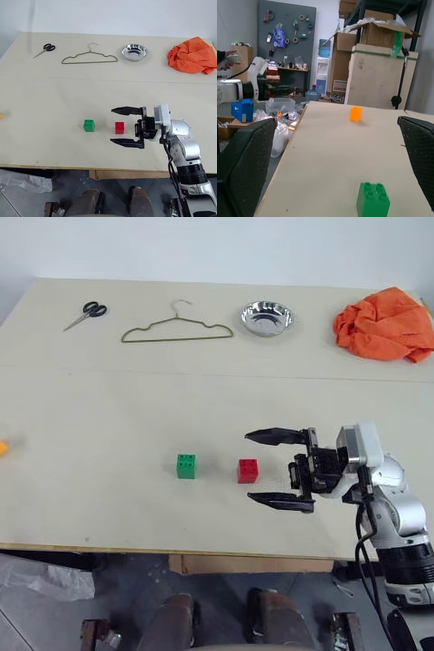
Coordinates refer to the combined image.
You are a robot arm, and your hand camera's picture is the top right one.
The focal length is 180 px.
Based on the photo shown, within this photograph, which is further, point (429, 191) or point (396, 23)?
point (396, 23)

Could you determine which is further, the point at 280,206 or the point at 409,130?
the point at 280,206

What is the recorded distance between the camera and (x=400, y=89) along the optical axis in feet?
3.80

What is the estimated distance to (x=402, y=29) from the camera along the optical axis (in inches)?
42.22

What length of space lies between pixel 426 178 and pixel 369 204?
15.8 cm

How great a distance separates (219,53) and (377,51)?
88.6 centimetres

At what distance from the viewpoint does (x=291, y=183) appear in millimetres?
275

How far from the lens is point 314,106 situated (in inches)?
26.25

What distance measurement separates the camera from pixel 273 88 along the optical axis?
20.23 inches

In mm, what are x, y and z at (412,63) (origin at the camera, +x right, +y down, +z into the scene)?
(569, -296, 1152)

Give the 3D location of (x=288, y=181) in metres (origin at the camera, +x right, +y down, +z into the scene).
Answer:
(-0.058, 0.114, 0.279)

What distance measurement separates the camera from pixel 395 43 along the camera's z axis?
109.7 cm

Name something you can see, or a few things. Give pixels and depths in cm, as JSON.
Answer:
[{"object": "green cube", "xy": [373, 199], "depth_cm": 20.9}, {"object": "orange-yellow cube", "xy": [355, 113], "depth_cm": 56.8}]

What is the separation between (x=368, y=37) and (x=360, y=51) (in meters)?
0.10

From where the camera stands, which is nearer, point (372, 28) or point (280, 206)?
point (280, 206)

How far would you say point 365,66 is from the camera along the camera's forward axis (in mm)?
1173

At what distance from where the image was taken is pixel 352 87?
122.9 centimetres

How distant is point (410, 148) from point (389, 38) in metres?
1.20
